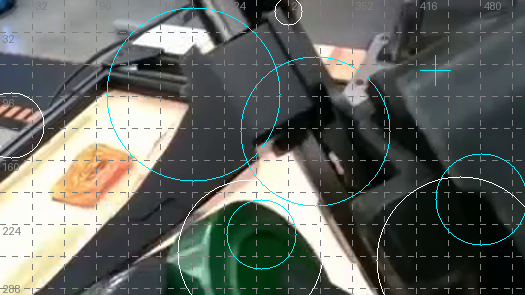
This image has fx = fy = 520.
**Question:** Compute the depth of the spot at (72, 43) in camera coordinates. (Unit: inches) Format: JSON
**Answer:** {"value_in": 102.2}

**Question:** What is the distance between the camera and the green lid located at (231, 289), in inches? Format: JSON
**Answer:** {"value_in": 3.5}

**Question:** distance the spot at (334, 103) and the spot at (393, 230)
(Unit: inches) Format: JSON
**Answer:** {"value_in": 1.2}

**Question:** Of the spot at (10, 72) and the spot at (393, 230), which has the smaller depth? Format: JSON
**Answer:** {"value": "spot at (393, 230)"}

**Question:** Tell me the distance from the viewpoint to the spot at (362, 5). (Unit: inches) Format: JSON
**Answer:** {"value_in": 107.2}

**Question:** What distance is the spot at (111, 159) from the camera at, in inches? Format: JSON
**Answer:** {"value_in": 19.2}

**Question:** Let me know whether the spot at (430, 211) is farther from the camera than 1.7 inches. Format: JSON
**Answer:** {"value": true}

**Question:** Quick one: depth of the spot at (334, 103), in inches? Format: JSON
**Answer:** {"value_in": 4.6}

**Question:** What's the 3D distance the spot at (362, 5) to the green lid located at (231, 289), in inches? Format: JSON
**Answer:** {"value_in": 109.2}

